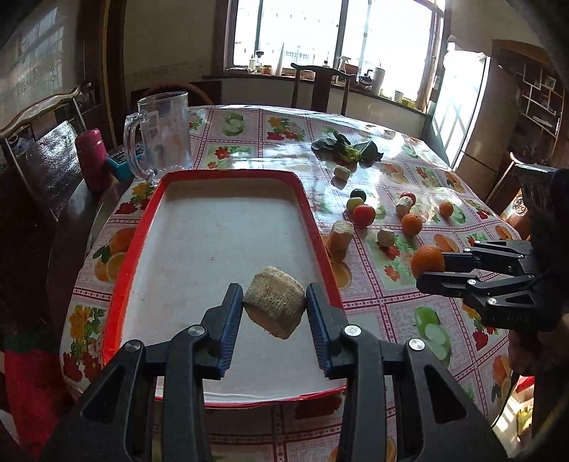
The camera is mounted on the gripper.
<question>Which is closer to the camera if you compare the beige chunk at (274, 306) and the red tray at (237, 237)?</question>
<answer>The beige chunk is in front.</answer>
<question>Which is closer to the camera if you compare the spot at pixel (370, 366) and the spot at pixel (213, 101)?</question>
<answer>The spot at pixel (370, 366) is in front.</answer>
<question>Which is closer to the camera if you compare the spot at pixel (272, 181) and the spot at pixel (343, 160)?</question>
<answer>The spot at pixel (272, 181) is in front.</answer>
